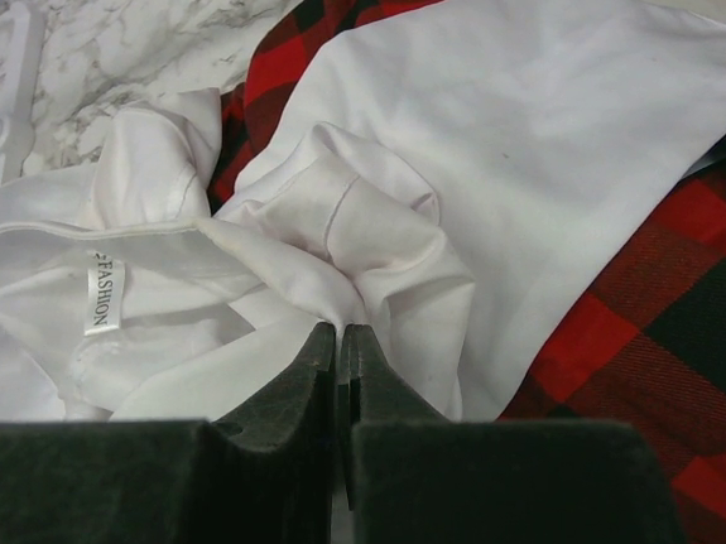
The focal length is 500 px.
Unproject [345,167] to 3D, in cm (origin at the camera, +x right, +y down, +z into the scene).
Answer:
(-0.6, -3.5, 16.8)

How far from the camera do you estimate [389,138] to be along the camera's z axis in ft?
0.591

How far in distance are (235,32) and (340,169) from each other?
14.91 inches

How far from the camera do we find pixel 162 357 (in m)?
0.194

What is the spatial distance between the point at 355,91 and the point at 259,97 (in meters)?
0.066

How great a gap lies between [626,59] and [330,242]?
124 mm

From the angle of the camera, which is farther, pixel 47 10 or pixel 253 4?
pixel 47 10

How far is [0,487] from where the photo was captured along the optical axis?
0.032m

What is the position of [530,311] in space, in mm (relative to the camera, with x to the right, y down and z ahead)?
(51, 12, 149)

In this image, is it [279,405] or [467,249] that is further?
[467,249]

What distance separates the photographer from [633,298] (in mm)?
135

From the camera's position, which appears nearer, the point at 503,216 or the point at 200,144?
the point at 503,216

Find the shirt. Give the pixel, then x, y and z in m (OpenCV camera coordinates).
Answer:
(490, 157), at (0.042, -0.038, 0.165)

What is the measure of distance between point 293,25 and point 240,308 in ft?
0.527

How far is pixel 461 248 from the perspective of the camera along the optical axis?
0.534ft

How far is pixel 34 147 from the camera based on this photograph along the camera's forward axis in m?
0.568

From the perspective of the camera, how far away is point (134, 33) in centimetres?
53.9

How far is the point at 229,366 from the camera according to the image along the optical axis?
0.173 m
